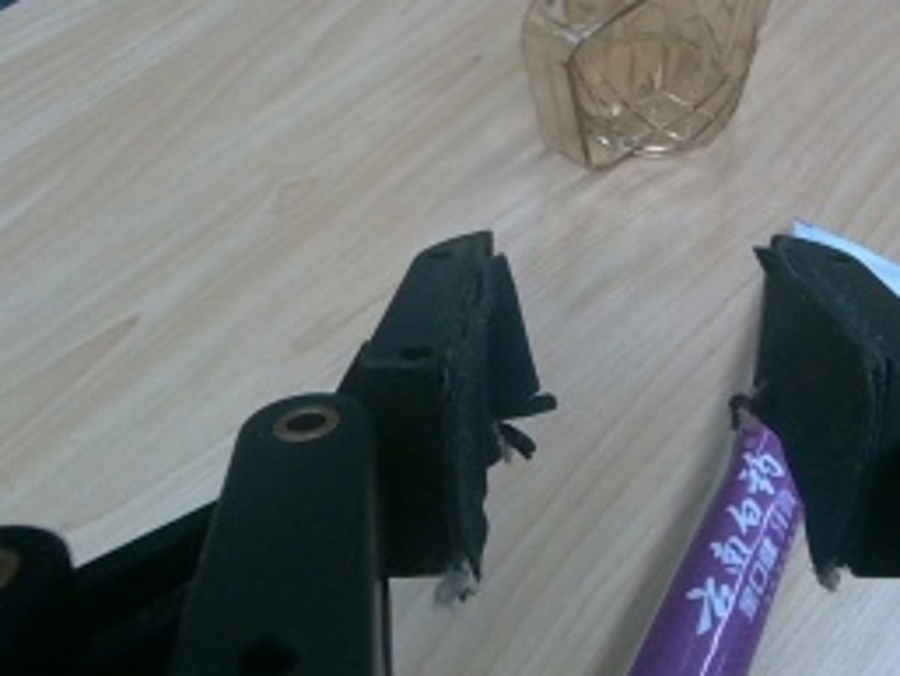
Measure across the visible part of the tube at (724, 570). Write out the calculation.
Real size ≈ 2.5 cm
Edges: (686, 553), (775, 593)
Apparent size = √((775 − 686)² + (593 − 553)²) = 98 px
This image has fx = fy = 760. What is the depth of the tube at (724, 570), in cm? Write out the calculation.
Depth = focal length × real size ÷ apparent size = 760 × 2.5 ÷ 98 = 19.4 cm
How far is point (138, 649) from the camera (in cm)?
6.1
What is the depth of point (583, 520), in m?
0.24
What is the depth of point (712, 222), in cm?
29.3
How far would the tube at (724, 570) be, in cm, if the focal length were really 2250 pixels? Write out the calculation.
Depth = focal length × real size ÷ apparent size = 2250 × 2.5 ÷ 98 = 57.4 cm
